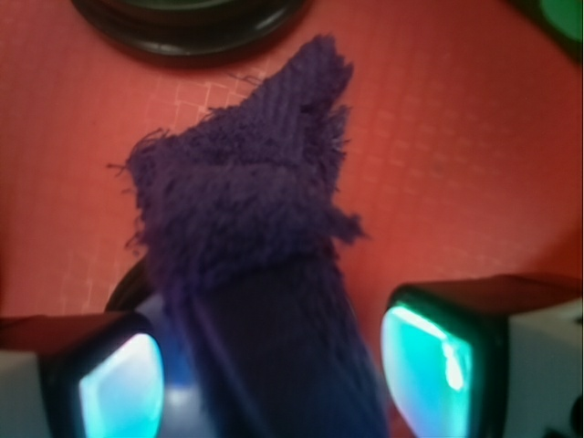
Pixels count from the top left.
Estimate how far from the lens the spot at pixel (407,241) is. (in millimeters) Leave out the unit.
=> 111
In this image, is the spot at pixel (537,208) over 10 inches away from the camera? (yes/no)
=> No.
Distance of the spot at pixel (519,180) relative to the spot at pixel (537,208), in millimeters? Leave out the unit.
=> 16
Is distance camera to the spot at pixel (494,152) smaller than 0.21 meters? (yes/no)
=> Yes.
